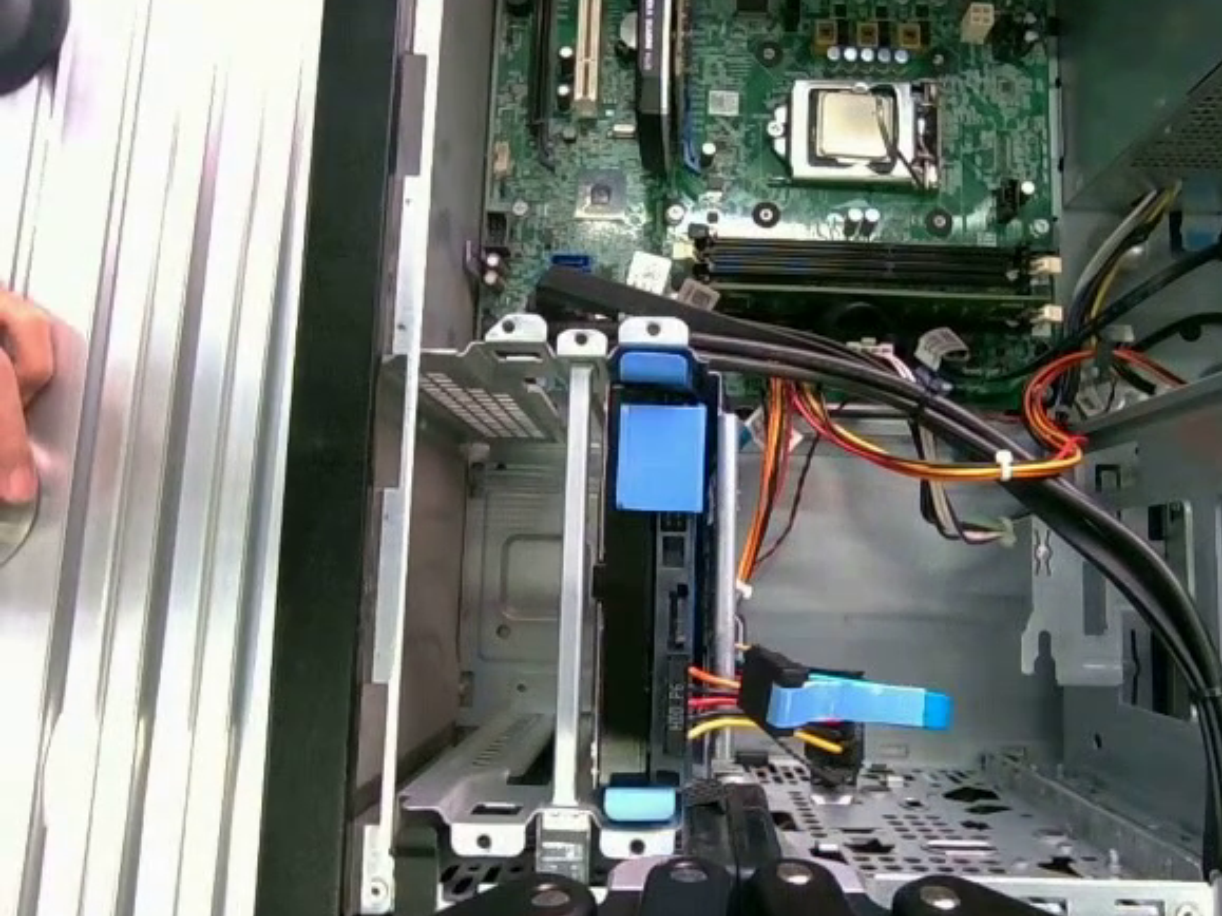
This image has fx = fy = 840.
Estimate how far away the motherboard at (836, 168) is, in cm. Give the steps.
Actual size ≈ 24.6 cm
Edge pixels: (488, 168), (1052, 168)
Size in pixels = 1052 − 488 = 564 px
Depth = focal length × actual size ÷ size in pixels = 840 × 24.6 ÷ 564 = 36.6 cm
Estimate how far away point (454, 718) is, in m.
0.334
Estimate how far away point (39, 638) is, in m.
0.354
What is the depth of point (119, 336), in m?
0.368
